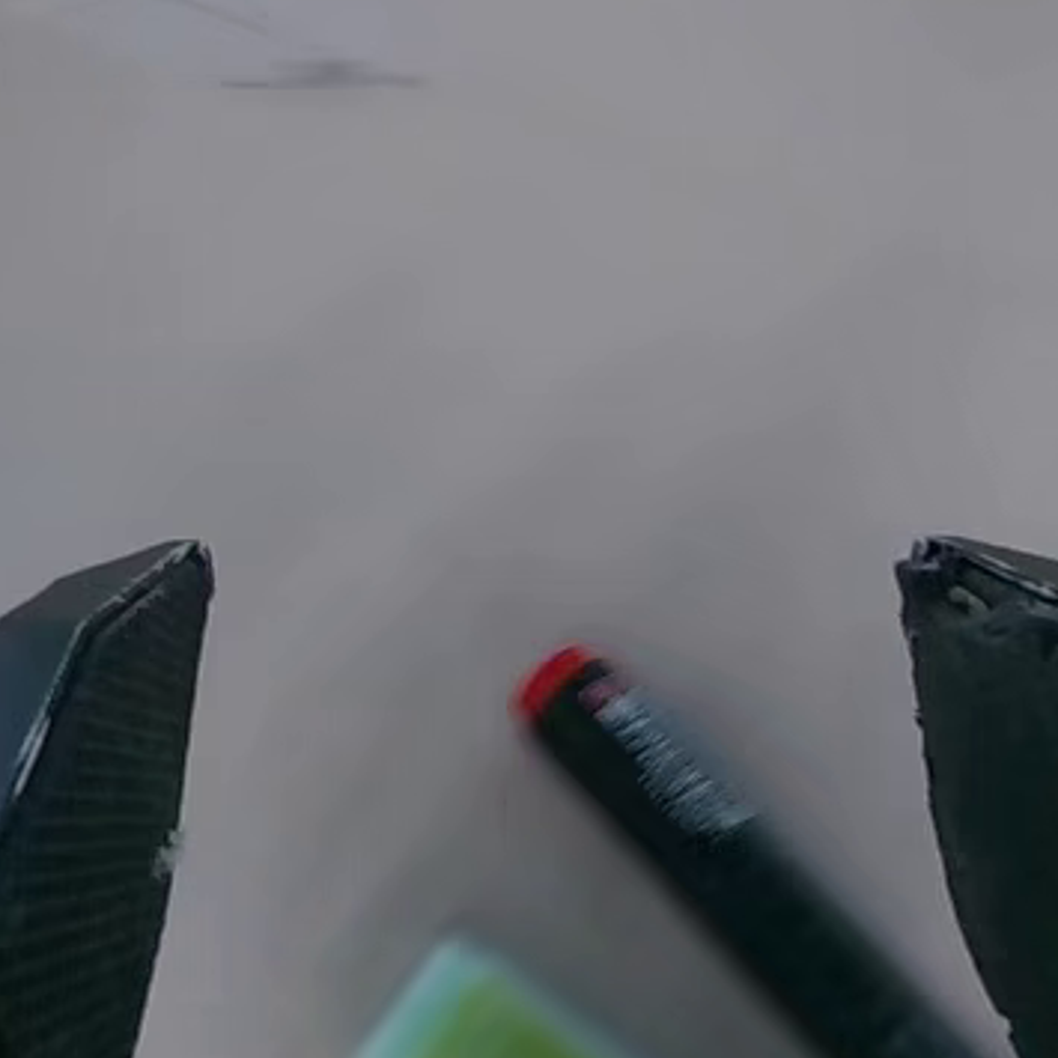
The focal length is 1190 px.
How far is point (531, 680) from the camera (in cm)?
16.8
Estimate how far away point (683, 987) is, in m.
0.15
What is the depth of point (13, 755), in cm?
6.5
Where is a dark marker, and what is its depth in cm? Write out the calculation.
Location: (734, 835)
Edge pixels: (745, 971), (829, 895)
Apparent size = √((829 − 745)² + (971 − 895)²) = 113 px
Actual size ≈ 1.5 cm
Distance from the camera = focal length × actual size ÷ apparent size = 1190 × 1.5 ÷ 113 = 15.8 cm
